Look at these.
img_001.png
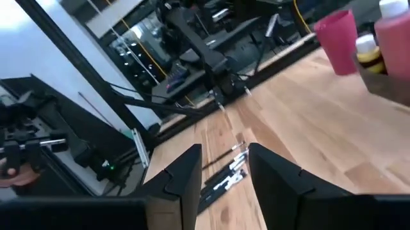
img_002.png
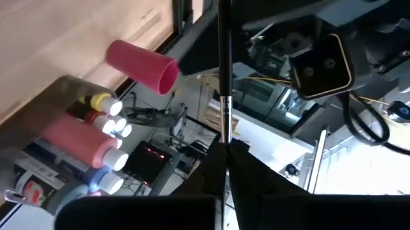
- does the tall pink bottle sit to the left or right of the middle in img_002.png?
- left
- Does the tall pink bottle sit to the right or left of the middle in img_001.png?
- right
